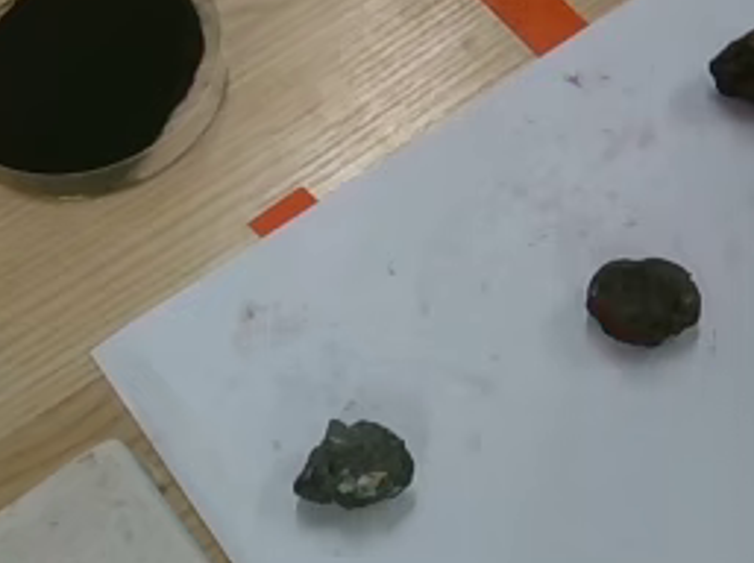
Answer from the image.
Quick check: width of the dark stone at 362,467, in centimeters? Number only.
2.4
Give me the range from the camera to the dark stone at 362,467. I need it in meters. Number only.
0.280
